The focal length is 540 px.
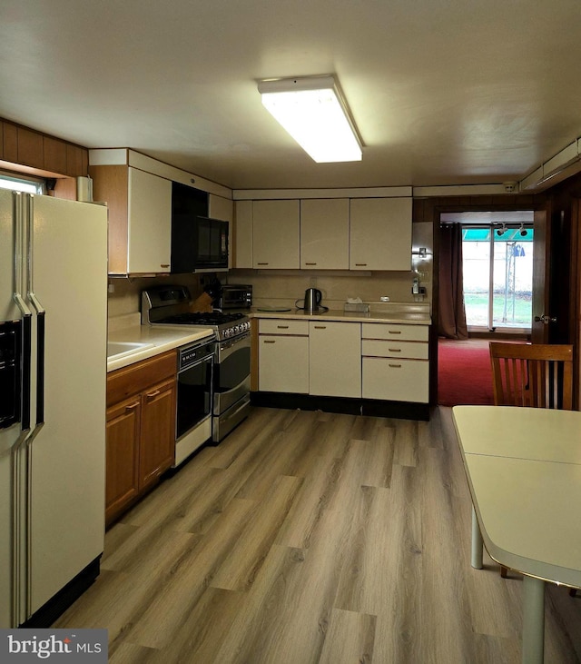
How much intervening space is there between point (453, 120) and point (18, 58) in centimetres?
204

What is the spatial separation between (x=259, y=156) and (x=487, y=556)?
9.39ft

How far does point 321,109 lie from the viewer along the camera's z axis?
8.01ft

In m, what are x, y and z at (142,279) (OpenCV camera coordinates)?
(-1.22, -0.43, 4.40)

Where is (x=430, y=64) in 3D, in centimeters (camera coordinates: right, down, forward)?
(54, -102, 205)

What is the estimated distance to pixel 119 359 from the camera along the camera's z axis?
2.74 meters

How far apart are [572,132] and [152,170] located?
271 cm

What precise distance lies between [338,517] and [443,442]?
5.20 feet

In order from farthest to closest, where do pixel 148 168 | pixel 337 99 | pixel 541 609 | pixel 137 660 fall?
pixel 148 168 > pixel 337 99 > pixel 137 660 > pixel 541 609

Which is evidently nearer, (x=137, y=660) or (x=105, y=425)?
(x=137, y=660)

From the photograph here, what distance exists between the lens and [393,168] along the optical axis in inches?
164

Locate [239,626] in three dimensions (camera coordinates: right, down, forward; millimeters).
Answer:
(-195, 1117, 2035)

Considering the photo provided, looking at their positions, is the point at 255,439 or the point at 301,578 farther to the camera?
the point at 255,439

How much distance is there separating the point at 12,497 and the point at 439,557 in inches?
73.6

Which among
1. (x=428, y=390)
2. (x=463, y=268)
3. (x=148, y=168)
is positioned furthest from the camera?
(x=463, y=268)

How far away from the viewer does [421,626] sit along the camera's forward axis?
2035 millimetres

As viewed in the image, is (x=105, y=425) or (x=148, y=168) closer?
(x=105, y=425)

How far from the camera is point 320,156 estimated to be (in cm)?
338

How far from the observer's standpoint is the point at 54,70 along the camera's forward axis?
84.7 inches

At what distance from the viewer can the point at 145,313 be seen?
4.33 metres

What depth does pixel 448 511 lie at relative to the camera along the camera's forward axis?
301 centimetres

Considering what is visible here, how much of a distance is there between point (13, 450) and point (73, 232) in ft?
2.72

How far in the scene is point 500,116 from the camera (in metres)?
2.75
